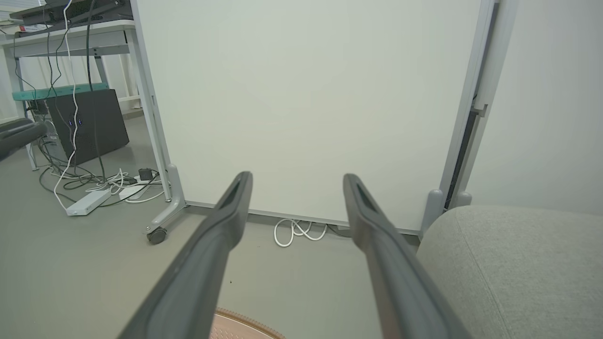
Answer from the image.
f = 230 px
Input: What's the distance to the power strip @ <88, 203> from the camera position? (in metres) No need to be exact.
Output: 1.07 m
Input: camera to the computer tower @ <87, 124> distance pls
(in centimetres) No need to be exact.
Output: 157 cm
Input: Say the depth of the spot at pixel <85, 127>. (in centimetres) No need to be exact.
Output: 156 cm
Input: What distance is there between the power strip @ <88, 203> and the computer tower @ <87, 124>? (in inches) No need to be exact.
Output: 33 in
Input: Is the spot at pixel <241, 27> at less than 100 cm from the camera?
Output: yes
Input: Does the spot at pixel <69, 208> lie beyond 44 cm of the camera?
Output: yes
